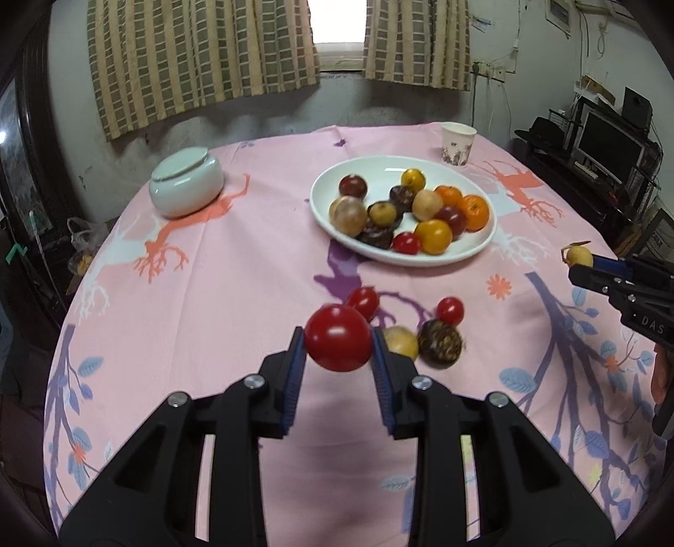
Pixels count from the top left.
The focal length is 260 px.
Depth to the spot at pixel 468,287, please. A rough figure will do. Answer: ~26 cm
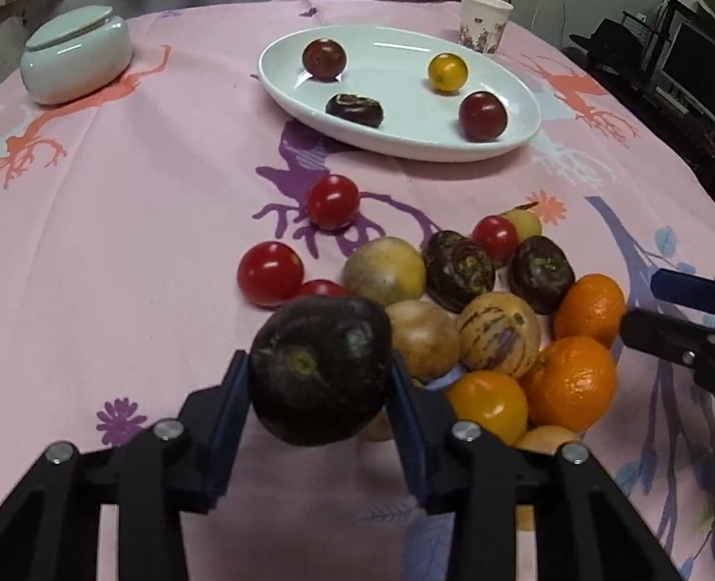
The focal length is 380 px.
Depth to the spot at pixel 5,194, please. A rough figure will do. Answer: ~19 cm
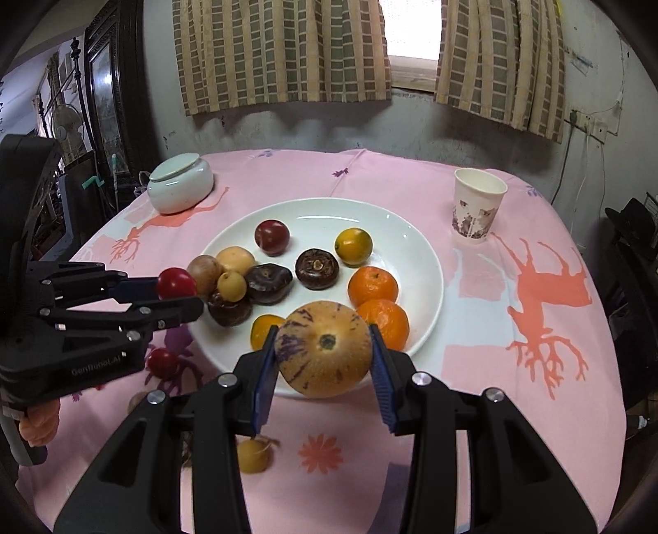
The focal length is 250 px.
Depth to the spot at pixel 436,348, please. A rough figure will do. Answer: ~20 cm
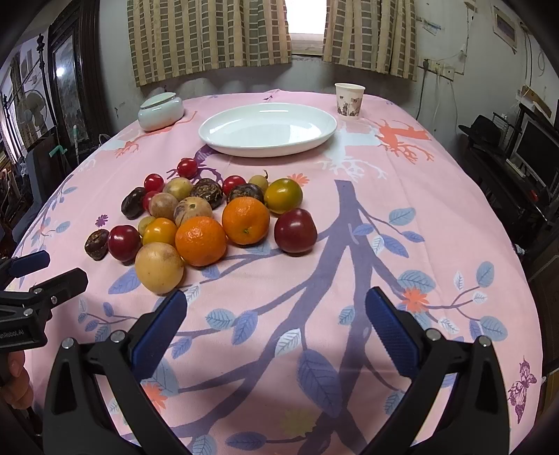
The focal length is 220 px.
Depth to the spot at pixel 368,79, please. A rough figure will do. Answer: ~85 cm
